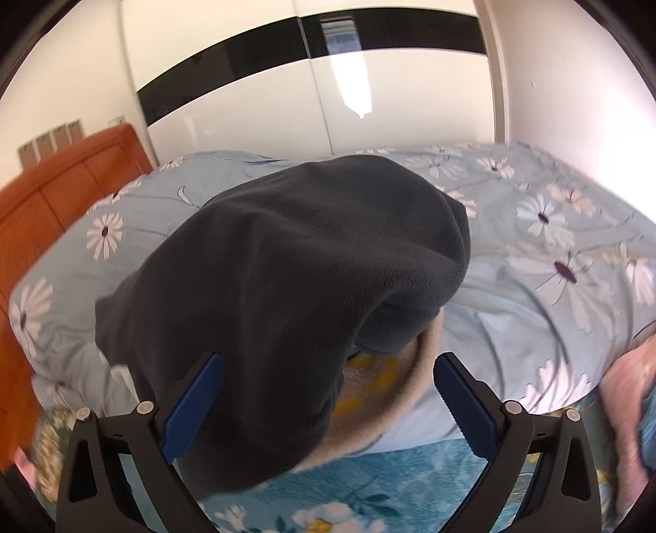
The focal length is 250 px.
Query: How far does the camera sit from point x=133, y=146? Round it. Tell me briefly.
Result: Roughly 83 cm.
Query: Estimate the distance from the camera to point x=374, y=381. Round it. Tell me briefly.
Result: Depth: 23 cm.
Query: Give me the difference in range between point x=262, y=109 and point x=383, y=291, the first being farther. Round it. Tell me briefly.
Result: Around 96 cm, I think.
